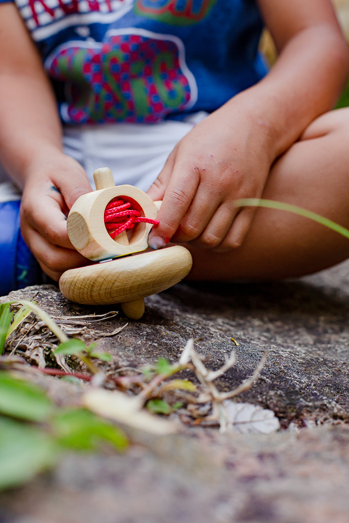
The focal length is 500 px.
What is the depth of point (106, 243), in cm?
29.8
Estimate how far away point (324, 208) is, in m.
0.386
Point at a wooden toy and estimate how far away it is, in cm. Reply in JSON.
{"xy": [123, 243], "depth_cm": 32.0}
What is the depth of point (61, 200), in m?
0.363
